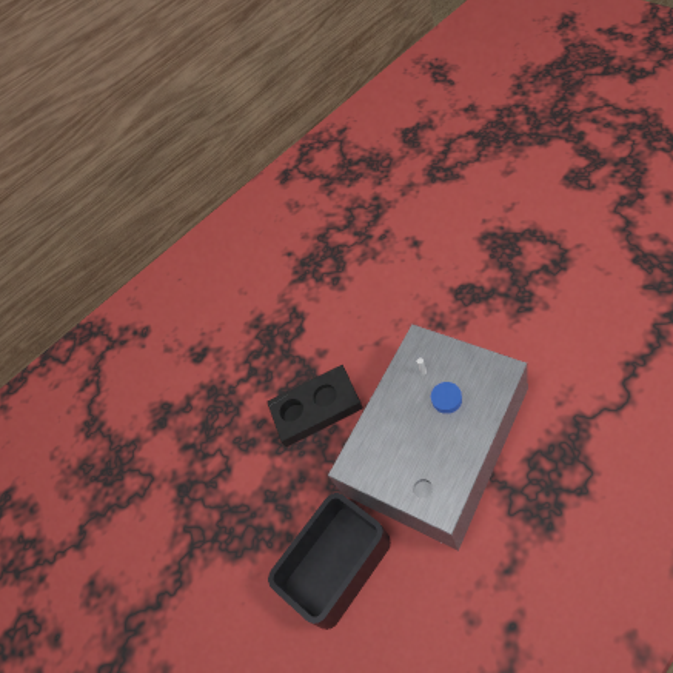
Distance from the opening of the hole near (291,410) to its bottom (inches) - 0.4 inches
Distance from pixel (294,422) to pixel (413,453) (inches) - 4.3 inches
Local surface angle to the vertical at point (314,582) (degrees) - 90 deg
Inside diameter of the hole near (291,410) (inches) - 0.8 inches
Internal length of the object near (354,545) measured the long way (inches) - 2.6 inches
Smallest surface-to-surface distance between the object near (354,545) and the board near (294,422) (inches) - 2.5 inches
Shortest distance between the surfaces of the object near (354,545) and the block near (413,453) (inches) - 0.2 inches
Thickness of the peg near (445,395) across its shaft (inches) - 0.8 inches
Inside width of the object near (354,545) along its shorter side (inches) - 1.6 inches
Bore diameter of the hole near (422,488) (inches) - 0.5 inches
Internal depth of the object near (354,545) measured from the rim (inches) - 1.0 inches
